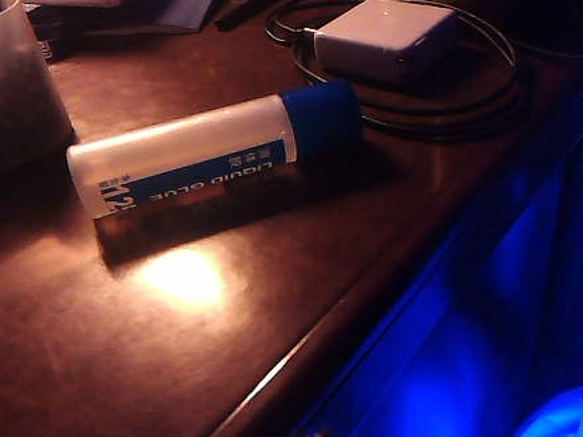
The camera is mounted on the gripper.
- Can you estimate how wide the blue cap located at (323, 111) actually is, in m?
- I'd say 0.039 meters.
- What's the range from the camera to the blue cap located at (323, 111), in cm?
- 32.4 centimeters or so.
